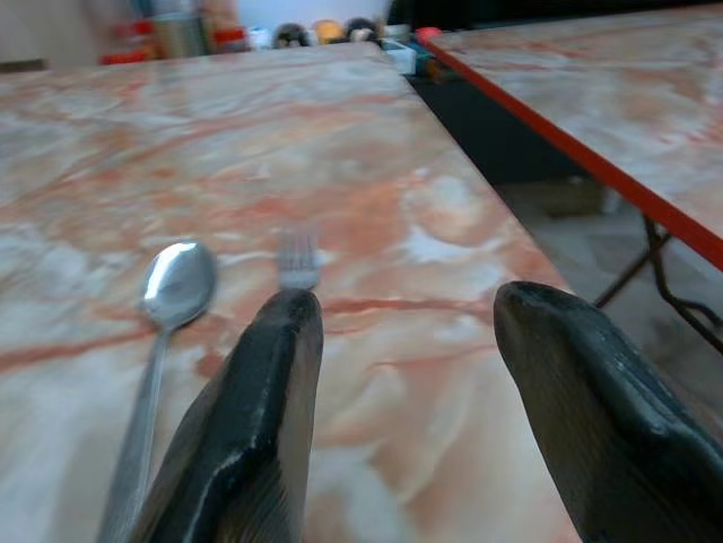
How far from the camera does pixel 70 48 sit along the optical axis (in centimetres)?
104.4

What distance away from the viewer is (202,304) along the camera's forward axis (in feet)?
0.818

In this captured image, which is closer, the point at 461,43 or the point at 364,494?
the point at 364,494

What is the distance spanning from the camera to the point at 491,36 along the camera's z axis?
0.831 meters

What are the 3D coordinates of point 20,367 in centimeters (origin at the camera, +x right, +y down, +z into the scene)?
(-16.7, 5.1, 22.9)

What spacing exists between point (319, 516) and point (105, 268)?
0.220 meters

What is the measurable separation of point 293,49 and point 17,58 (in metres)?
0.592

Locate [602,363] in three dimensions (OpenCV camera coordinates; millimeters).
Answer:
(37, 15, 68)

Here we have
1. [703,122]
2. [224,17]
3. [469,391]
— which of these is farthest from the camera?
[224,17]

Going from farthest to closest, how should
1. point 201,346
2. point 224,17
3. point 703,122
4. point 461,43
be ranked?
point 224,17 > point 461,43 > point 703,122 > point 201,346

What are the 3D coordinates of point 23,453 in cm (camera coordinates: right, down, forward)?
(-13.6, 7.7, 18.9)

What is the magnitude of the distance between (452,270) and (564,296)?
18.2 cm

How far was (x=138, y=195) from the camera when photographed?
383mm

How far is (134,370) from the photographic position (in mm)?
222

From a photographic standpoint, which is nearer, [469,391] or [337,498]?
[337,498]

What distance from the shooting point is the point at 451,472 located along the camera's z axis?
0.169 meters

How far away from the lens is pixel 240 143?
46.5 centimetres

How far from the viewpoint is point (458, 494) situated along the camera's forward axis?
162 millimetres

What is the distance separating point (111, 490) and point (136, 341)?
8.5 centimetres

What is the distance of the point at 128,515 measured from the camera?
162mm

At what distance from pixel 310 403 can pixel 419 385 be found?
0.429 ft

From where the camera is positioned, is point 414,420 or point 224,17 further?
point 224,17

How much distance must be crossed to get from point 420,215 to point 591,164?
0.600ft
